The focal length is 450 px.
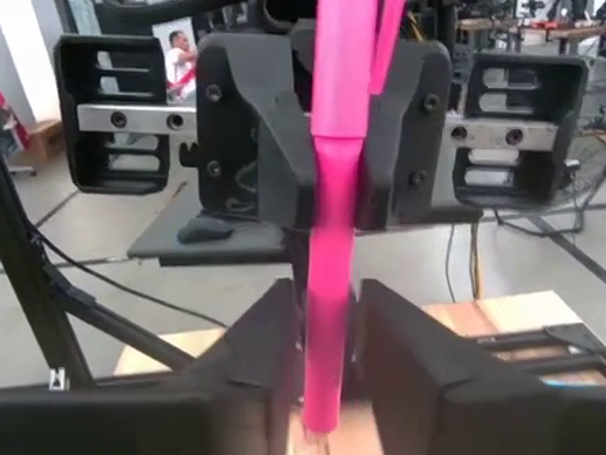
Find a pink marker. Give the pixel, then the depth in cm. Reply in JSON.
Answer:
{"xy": [334, 179], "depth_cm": 9.4}

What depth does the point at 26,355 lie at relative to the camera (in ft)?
6.813

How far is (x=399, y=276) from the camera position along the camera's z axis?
2400mm

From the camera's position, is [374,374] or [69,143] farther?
[69,143]

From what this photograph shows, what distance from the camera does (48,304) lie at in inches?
21.15

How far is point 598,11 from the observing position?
4485mm

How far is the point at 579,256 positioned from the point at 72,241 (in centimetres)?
331.8

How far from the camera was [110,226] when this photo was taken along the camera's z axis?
3.424 metres

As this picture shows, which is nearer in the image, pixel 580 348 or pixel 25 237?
pixel 25 237

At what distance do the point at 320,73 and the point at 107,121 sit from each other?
9.7cm

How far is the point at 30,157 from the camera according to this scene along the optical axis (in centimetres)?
505.1

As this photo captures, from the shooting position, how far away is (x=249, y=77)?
132 millimetres

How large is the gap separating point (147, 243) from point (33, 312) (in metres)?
0.450

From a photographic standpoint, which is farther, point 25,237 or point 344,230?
point 25,237

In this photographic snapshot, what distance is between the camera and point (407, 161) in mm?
153

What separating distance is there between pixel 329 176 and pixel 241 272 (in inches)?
100.95

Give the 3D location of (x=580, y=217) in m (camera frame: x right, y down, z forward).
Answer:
(1.686, -0.059, 2.755)

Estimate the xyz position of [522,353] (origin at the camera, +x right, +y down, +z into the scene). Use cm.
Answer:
(32.2, 18.5, 66.4)
